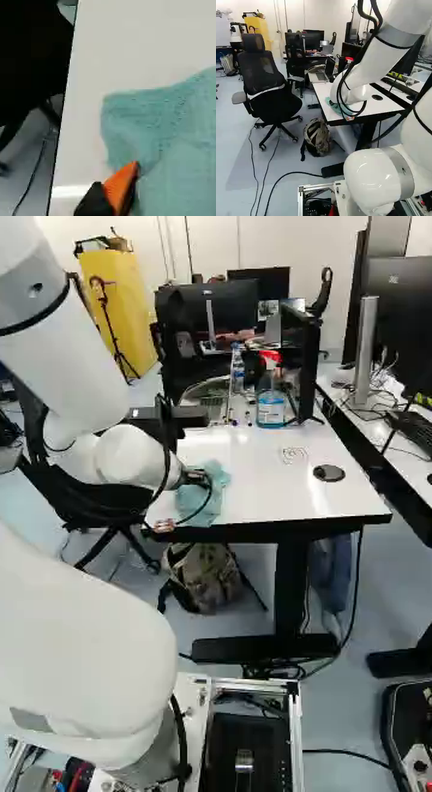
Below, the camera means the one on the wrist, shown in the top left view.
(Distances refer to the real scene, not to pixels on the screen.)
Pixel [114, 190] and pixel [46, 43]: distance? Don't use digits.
Sixty-three centimetres
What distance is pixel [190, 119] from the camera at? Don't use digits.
Eighteen centimetres
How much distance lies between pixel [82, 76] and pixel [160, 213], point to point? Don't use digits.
Twenty centimetres
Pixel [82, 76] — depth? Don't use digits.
Twenty-nine centimetres
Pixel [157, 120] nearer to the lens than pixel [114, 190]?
No
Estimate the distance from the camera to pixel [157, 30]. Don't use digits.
Thirty centimetres
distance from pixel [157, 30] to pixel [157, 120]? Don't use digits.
Fifteen centimetres
